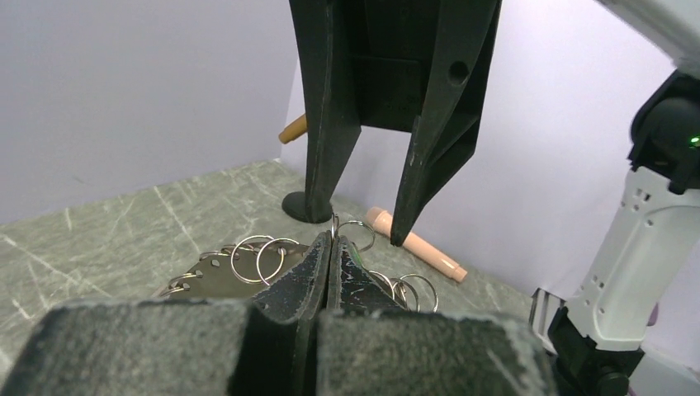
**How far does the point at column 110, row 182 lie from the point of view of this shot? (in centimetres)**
62.3 cm.

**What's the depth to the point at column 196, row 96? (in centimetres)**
69.4 cm.

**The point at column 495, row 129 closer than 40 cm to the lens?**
No.

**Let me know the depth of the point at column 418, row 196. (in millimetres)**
165 mm.

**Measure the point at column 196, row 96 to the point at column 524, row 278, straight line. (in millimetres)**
758 mm.

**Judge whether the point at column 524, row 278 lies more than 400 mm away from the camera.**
Yes.

